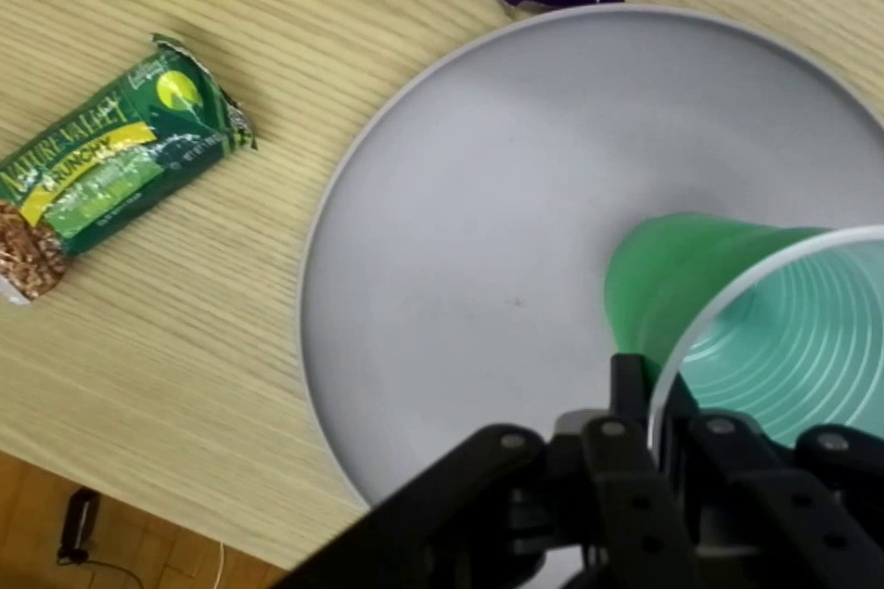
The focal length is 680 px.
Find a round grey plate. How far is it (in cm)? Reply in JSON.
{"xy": [621, 114], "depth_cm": 26.0}
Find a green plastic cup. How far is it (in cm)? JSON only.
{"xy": [861, 327], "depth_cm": 19.1}
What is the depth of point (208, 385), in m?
0.32
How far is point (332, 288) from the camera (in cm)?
29.1
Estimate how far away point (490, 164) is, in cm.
27.1
